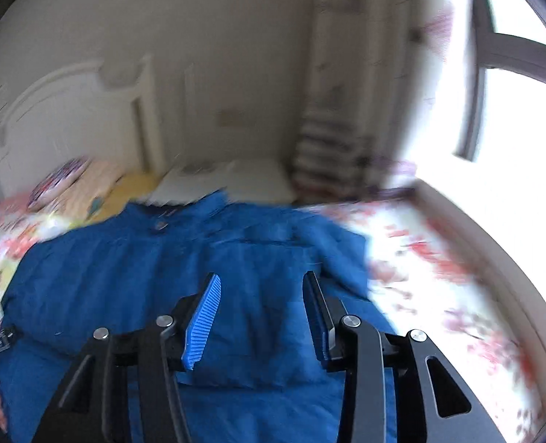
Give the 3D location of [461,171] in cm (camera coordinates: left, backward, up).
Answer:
(-47.5, -41.4, 12.9)

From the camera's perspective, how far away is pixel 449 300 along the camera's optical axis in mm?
202

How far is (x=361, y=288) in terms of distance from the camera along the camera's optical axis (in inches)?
7.30

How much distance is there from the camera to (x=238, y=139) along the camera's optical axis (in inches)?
41.42

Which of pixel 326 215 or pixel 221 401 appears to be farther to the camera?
pixel 326 215

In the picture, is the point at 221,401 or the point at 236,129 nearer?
the point at 221,401

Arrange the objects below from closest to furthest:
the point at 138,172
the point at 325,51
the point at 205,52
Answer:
1. the point at 325,51
2. the point at 205,52
3. the point at 138,172

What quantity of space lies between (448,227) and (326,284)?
30.3 centimetres

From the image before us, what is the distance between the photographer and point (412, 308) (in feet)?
0.662

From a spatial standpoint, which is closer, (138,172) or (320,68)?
(320,68)

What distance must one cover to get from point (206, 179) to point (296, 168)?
1.167ft

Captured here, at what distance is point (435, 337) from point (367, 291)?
10.3cm

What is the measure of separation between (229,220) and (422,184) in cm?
38.3

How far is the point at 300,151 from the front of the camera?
0.827m

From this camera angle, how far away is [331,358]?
0.063 m

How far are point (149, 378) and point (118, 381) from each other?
0.068ft

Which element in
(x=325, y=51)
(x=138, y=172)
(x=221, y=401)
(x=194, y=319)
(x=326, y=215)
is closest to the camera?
(x=194, y=319)

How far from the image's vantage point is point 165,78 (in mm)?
819

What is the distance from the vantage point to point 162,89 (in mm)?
844

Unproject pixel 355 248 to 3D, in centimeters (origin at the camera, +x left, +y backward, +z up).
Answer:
(-8.9, -23.0, -2.9)

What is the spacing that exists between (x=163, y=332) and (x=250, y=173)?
903 millimetres

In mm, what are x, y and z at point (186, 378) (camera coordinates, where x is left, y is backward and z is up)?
(62, -124, -112)

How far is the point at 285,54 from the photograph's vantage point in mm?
850
